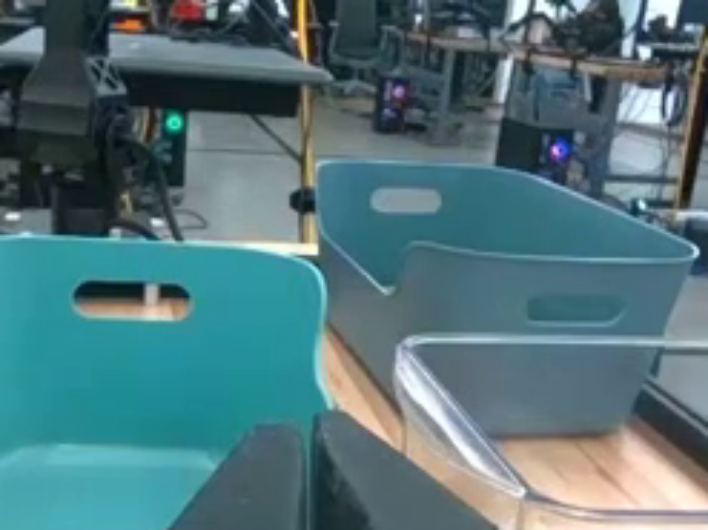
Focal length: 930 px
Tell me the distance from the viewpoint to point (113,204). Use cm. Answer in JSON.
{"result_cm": 73.0}

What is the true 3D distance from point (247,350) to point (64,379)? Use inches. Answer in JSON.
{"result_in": 3.8}

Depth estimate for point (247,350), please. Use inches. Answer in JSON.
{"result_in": 18.9}

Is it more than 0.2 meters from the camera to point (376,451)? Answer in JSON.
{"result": false}

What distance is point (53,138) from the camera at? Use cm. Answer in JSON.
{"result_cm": 69.0}

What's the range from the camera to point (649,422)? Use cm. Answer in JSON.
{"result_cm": 62.1}

